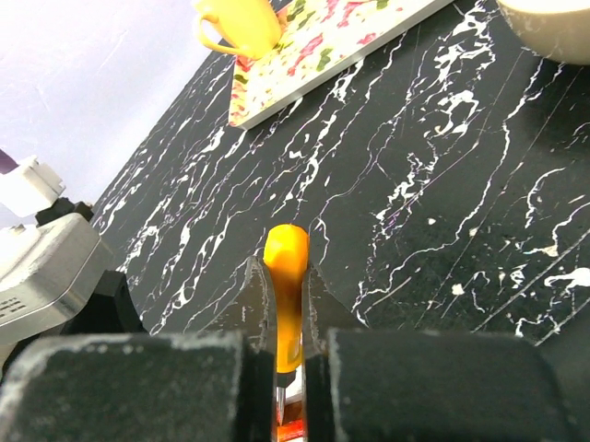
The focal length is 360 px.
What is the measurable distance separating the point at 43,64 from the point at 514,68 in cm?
63.6

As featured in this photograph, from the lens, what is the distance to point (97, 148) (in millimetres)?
626

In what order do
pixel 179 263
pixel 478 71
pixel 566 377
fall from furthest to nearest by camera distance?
pixel 179 263 > pixel 478 71 > pixel 566 377

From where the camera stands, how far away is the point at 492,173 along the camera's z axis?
0.220m

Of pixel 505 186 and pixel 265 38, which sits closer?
pixel 505 186

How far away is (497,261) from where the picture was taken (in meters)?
0.194

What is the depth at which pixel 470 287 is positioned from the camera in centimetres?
19.5

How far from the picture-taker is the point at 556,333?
0.163 m

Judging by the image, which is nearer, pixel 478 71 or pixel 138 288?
pixel 478 71

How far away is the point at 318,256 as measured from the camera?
0.883 ft

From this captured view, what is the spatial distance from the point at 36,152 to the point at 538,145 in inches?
26.72

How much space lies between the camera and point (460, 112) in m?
0.257

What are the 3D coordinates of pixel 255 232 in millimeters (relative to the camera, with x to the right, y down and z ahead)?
(-39, 7, 327)

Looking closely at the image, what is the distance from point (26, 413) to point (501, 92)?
0.289 m

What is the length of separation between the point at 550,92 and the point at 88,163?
2.173ft

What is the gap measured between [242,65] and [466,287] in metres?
0.440

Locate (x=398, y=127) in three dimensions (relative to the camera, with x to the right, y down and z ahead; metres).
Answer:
(0.079, -0.077, 0.285)

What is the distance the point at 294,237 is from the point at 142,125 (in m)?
0.630

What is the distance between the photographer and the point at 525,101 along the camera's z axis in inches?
9.08

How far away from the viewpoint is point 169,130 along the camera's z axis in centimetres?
58.5

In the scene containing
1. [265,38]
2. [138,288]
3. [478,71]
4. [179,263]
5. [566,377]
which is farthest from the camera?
[265,38]

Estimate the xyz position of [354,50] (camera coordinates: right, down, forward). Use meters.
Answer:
(0.056, -0.174, 0.358)

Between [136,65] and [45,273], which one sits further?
[136,65]
